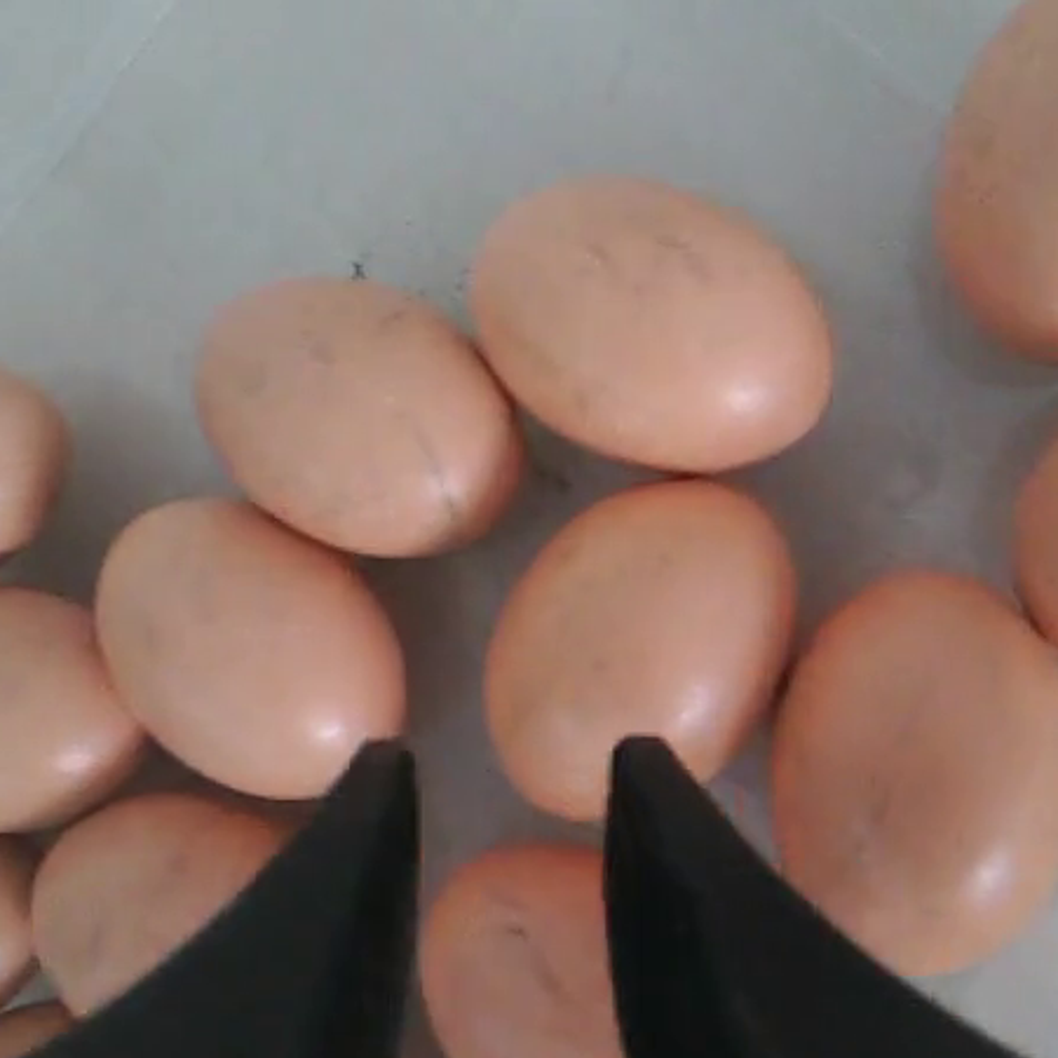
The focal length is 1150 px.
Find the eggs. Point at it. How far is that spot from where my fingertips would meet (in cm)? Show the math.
Where the fingertips would meet: at (508, 821), depth ≈ 12.0 cm
Eggs: at (646, 317), depth ≈ 16.3 cm
Forward = object depth - fingertip depth = 16.3 - 12.0 = 4.3 cm
Right of the fingertips ≈ 1.9 cm
Down from the fingertips ≈ -6.0 cm
Straight-line distance = √(forward² + right² + down²) = √(4.3² + 1.9² + (-6.0)²) = 7.6 cm
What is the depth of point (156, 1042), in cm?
6.8
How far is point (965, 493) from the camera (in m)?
0.19
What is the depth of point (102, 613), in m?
0.19
